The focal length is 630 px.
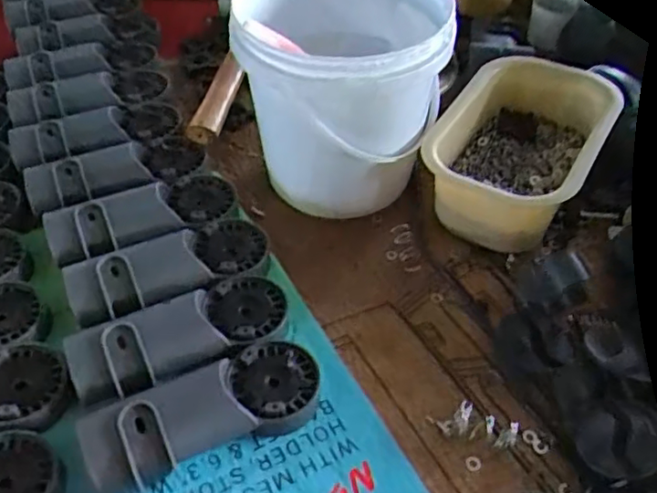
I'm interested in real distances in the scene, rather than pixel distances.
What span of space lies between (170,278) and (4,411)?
147 millimetres

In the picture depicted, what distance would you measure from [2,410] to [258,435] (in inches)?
6.88

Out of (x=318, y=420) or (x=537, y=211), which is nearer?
(x=318, y=420)

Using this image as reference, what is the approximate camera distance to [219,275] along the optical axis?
20.26 inches

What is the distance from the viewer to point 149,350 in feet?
1.490

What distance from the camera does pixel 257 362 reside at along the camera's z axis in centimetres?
46.0

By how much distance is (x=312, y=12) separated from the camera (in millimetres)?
588

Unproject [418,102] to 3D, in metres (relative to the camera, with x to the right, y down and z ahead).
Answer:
(0.072, -0.115, 0.504)

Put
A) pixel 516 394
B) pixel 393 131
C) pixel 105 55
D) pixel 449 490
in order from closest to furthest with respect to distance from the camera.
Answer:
pixel 449 490, pixel 516 394, pixel 393 131, pixel 105 55

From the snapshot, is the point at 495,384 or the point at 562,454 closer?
the point at 562,454

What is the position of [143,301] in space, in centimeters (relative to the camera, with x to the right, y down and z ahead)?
(-14.3, 4.3, 48.7)

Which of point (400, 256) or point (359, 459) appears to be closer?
point (359, 459)

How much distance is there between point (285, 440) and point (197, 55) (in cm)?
53.2

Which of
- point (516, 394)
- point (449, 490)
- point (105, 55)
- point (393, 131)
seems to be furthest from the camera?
point (105, 55)

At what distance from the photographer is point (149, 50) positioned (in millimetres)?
785

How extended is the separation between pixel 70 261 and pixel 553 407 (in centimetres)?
38.8

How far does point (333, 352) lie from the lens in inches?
19.26

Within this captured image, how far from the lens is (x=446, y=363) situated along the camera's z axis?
1.605 feet

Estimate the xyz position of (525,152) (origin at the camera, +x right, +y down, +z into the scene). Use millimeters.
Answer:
(189, -91, 607)

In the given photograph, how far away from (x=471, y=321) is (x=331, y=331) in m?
0.115

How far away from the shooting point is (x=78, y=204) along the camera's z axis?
0.551 meters

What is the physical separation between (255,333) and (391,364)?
0.108 meters

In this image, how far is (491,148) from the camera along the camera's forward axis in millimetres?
611
